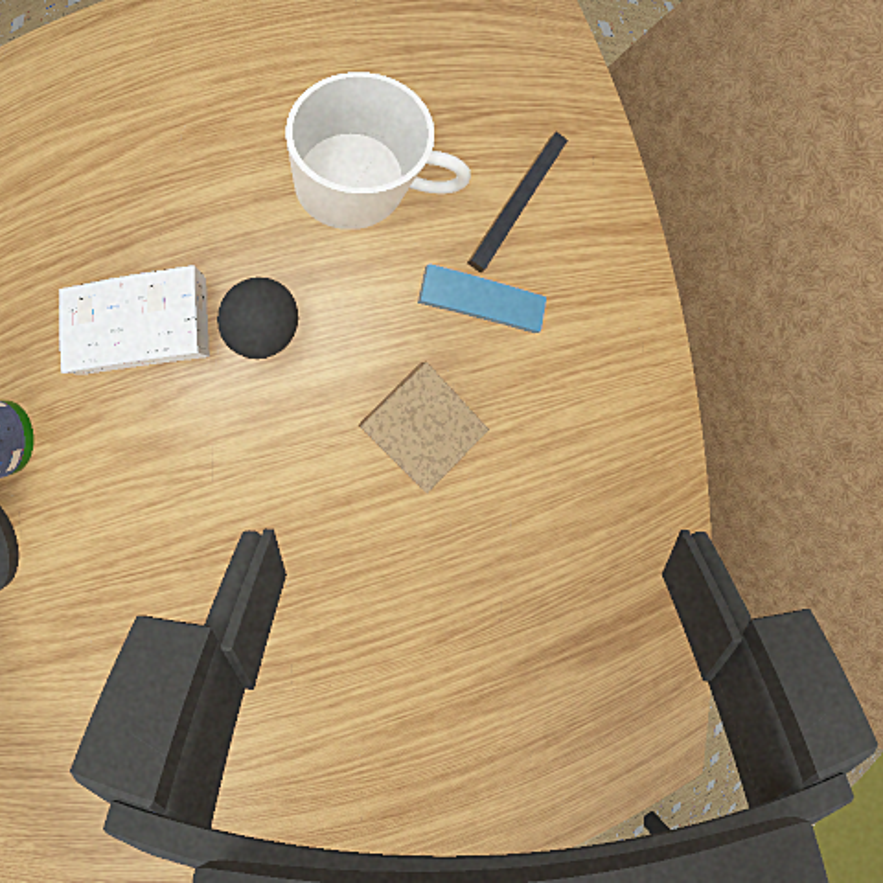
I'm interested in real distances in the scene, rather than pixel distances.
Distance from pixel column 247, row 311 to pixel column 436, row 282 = 14.5 cm
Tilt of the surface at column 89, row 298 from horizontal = 0 degrees
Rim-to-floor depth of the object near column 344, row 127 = 7.8 cm
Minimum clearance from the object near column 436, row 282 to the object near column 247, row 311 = 9.2 cm
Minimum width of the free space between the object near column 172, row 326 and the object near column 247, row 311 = 1.3 cm
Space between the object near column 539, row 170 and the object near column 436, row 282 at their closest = 0.7 cm
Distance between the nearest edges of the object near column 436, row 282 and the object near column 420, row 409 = 4.5 cm
